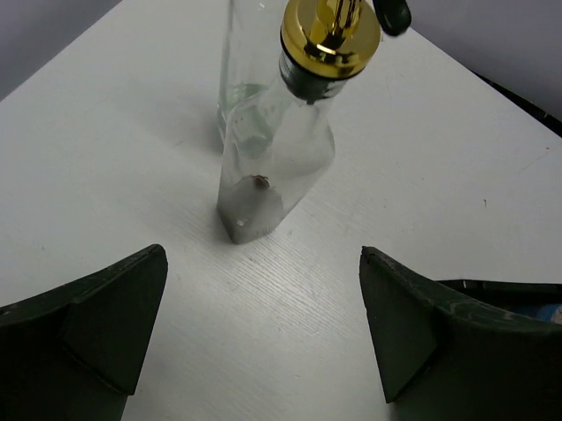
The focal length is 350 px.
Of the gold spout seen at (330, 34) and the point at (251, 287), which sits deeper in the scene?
the point at (251, 287)
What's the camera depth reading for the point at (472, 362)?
6.4 cm
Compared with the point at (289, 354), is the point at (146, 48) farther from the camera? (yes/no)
yes
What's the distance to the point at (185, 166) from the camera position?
37.1 cm
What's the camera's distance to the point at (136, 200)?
35.1 cm
